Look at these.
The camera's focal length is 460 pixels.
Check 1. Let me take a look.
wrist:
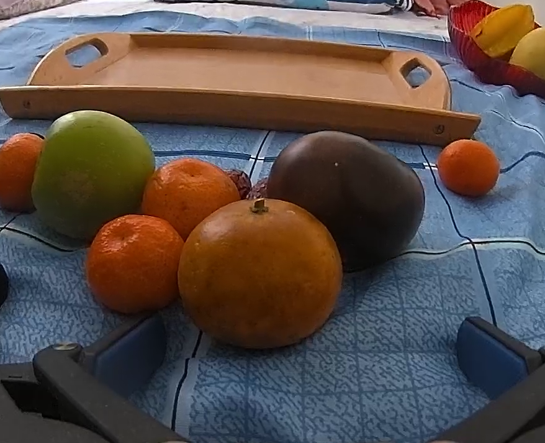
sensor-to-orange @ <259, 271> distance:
13.3 cm
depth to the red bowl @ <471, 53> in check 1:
52.9 cm
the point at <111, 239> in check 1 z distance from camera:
15.3 cm
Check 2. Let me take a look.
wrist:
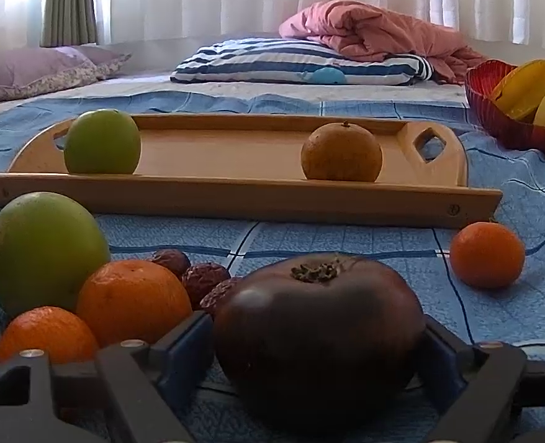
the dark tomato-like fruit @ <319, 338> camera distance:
10.6 cm
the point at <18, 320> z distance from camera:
11.8 cm
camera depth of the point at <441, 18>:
153.6 cm
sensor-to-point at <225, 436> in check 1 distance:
11.6 cm
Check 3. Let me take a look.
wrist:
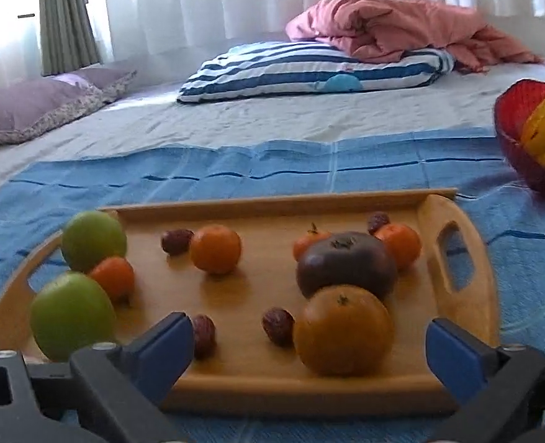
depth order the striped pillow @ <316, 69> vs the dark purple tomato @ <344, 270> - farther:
the striped pillow
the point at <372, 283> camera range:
27.3 cm
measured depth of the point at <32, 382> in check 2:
7.6 cm
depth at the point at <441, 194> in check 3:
41.5 cm
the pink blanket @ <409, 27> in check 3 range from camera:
102.7 cm
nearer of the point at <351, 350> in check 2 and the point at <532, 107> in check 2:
the point at <351, 350> in check 2
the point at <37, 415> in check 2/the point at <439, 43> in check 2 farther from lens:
the point at <439, 43> in check 2
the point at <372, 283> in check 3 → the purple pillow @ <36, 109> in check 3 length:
132.2 cm
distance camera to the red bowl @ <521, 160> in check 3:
42.4 cm
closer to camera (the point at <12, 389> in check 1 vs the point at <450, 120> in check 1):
the point at <12, 389> in check 1
